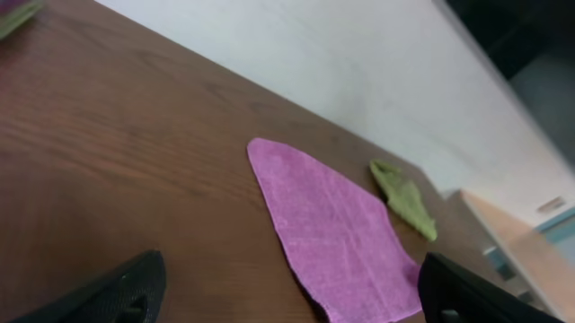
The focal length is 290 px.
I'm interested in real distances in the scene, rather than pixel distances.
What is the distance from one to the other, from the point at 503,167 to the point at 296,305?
1.291 meters

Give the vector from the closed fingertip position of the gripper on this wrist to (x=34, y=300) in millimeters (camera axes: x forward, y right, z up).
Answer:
(87, -160, -54)

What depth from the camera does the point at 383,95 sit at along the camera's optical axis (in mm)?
807

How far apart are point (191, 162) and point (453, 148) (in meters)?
0.995

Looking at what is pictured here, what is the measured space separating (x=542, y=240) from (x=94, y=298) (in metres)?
2.122

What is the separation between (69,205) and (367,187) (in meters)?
0.540

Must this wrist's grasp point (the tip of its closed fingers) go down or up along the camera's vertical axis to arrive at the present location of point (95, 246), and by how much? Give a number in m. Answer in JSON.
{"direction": "down", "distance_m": 0.032}

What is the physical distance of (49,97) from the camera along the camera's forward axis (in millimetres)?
288

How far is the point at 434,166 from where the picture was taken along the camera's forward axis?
1.098m

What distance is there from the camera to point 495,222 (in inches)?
50.77

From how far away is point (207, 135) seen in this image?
1.337 feet

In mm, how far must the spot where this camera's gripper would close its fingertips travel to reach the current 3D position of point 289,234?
286

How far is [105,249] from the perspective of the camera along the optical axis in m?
0.228

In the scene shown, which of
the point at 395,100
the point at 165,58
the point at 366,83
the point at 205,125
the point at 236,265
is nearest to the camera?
the point at 236,265

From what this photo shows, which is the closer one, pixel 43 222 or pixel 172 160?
pixel 43 222

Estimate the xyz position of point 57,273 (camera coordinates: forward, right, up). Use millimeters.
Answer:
(199, -160, -77)

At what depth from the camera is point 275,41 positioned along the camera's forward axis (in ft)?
2.049

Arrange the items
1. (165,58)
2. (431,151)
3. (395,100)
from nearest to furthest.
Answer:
(165,58), (395,100), (431,151)

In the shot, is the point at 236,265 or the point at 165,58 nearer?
the point at 236,265

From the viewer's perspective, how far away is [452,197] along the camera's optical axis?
1277 millimetres

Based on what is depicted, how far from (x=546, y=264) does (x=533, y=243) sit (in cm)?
12.0

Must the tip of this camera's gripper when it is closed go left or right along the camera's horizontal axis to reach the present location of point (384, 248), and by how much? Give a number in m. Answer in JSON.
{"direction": "right", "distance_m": 0.166}

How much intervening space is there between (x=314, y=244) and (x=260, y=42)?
17.25 inches

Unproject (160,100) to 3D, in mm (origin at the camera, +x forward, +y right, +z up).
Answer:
(394, -175, 84)

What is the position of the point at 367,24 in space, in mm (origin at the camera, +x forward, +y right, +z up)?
(651, 174, 309)

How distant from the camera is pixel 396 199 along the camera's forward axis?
644 mm

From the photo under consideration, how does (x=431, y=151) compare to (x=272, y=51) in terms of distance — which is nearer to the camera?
(x=272, y=51)
